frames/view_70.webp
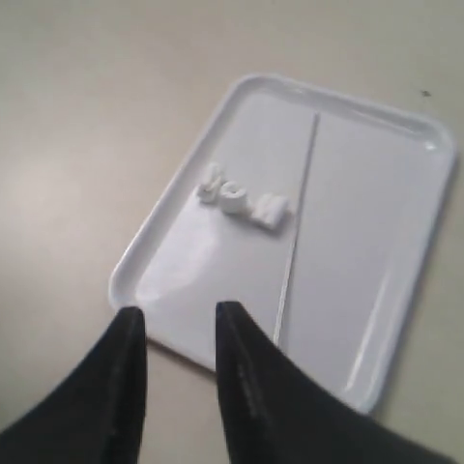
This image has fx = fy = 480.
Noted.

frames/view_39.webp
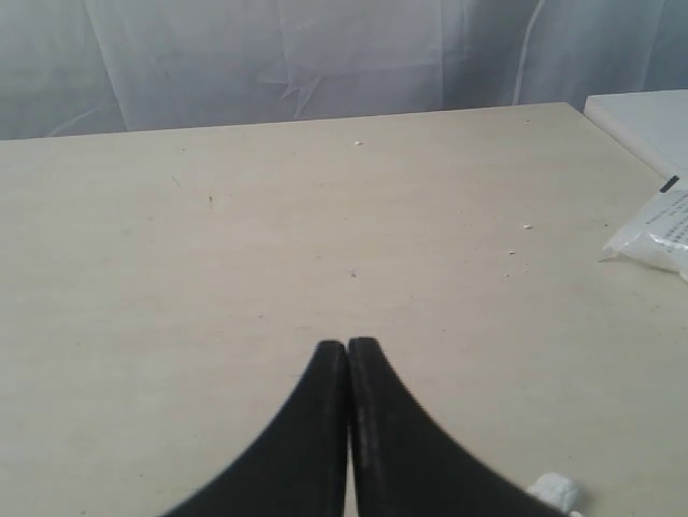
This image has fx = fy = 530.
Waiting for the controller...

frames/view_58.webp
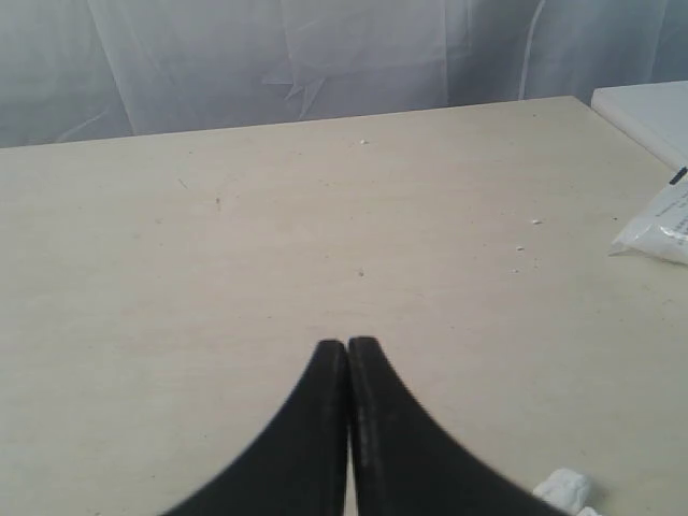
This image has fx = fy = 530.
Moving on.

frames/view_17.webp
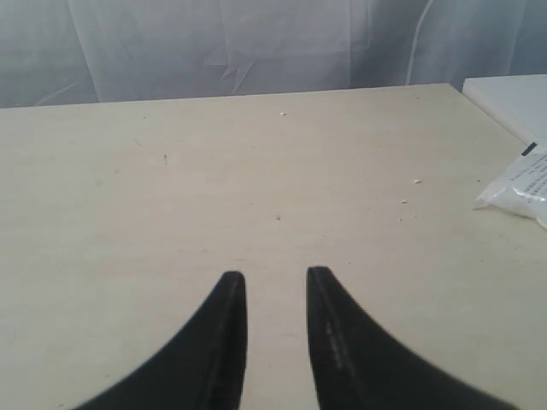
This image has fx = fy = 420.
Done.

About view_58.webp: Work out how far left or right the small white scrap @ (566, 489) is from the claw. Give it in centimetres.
10.6 centimeters right.
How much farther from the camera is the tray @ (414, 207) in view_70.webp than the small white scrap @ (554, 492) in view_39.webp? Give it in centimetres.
11.1 centimeters.
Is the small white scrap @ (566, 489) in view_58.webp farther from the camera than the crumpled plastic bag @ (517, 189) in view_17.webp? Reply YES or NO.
NO.
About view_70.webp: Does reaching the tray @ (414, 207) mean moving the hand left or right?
Right.
